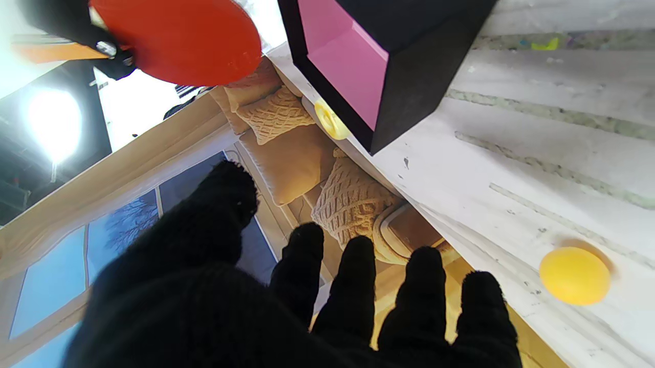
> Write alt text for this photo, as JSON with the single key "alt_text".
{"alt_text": "Black fingers reach in front of a worn white table holding a yellow-orange ball and a black box with a pink inside, with cushions and windows behind."}
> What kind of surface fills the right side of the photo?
A worn white tabletop with grooves
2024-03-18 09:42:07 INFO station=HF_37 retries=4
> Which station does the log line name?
The log line names station HF_37.
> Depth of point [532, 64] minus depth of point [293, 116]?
-69.8 centimetres
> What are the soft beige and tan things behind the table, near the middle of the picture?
Cushions
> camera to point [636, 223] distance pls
15.6 centimetres
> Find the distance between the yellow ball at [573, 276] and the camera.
19.3 centimetres
